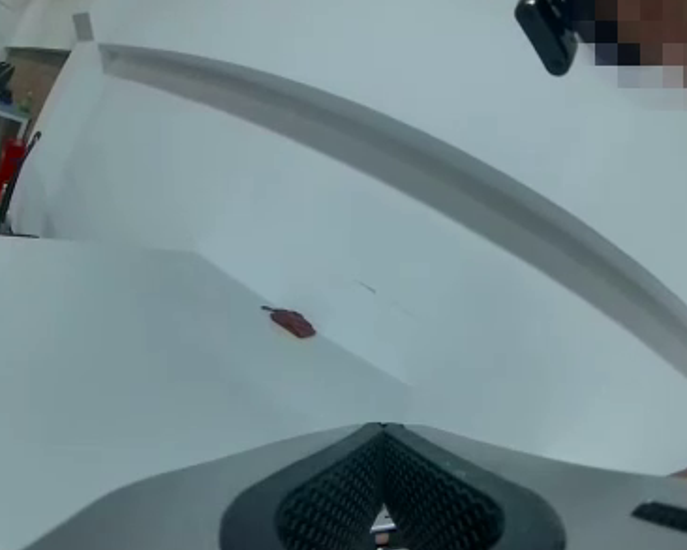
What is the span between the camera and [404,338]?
2.652ft

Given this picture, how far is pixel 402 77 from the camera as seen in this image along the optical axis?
2.219 ft

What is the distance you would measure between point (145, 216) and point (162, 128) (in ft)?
1.301

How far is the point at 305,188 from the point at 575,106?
0.821 meters

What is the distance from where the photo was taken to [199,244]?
102.5cm

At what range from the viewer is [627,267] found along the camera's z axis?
1.782ft

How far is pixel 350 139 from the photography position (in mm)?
851

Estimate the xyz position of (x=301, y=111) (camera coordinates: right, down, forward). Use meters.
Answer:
(-0.151, -0.559, 0.902)

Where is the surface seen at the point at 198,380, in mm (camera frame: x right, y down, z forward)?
(-255, 179, 450)

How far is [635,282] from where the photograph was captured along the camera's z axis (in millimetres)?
564

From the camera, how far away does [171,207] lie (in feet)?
3.505

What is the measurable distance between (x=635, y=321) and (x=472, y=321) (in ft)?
1.719

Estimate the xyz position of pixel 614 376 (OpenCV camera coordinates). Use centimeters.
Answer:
(81.6, 30.4, 60.6)

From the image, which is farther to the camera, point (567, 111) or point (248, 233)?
point (248, 233)

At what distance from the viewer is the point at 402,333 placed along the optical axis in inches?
31.86

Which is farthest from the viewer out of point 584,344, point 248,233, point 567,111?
point 248,233

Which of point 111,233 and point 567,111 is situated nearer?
point 567,111

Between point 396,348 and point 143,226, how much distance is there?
3.825ft

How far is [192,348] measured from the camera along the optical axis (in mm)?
520

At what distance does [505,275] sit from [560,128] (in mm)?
420

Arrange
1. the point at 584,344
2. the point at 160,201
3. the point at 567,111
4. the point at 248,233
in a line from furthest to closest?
the point at 160,201 → the point at 248,233 → the point at 584,344 → the point at 567,111

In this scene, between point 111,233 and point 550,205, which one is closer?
point 550,205

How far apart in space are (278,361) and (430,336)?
43.1 cm
